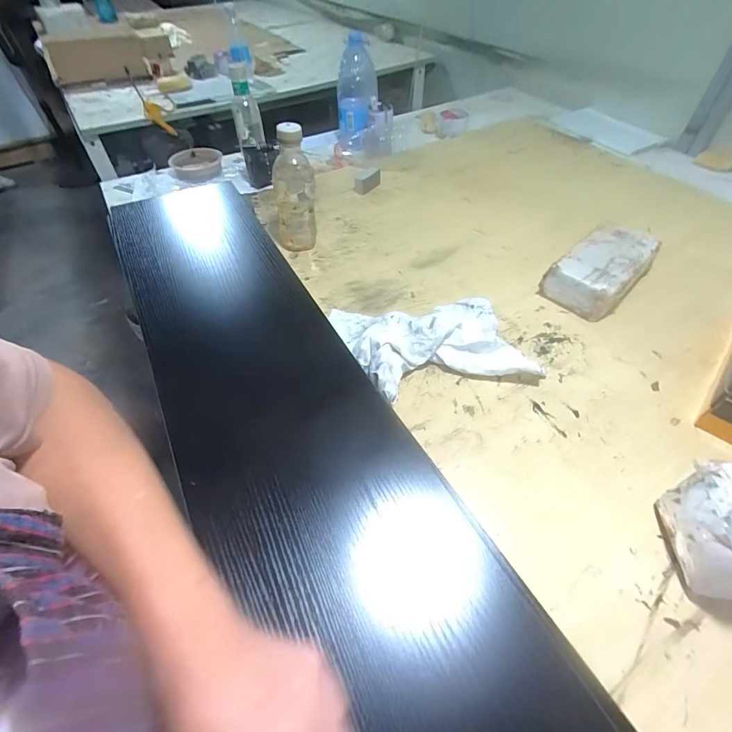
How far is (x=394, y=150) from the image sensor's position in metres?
0.999

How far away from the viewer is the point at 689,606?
1.277 feet

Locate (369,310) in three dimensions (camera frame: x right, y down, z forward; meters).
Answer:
(0.005, -0.095, 0.675)

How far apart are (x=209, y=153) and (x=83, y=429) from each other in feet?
3.693

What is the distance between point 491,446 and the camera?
1.654 ft

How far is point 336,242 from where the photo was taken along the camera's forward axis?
0.817 m

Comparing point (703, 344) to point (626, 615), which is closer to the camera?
point (626, 615)

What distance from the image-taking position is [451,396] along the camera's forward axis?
555 mm

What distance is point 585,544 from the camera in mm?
430

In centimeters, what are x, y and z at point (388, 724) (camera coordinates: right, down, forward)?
(1.7, 26.9, 29.7)

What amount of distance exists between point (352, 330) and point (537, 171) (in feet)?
2.127

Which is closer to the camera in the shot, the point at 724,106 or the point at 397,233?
the point at 397,233

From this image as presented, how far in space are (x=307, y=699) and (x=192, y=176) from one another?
1.179m

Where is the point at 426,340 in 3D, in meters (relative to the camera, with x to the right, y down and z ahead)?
(0.087, -0.036, 0.564)

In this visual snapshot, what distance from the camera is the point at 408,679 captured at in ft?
1.023

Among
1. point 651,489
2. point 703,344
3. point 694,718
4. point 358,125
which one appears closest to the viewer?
point 694,718

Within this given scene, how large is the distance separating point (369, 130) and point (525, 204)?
41.9 cm

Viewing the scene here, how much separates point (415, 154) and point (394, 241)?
0.371 meters

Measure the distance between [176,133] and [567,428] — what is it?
182.0cm

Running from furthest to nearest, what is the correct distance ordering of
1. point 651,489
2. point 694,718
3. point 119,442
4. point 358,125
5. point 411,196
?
point 358,125 > point 411,196 > point 651,489 > point 694,718 > point 119,442

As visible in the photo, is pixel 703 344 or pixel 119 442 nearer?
pixel 119 442

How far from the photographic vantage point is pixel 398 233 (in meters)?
0.827

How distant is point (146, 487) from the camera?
0.281 m
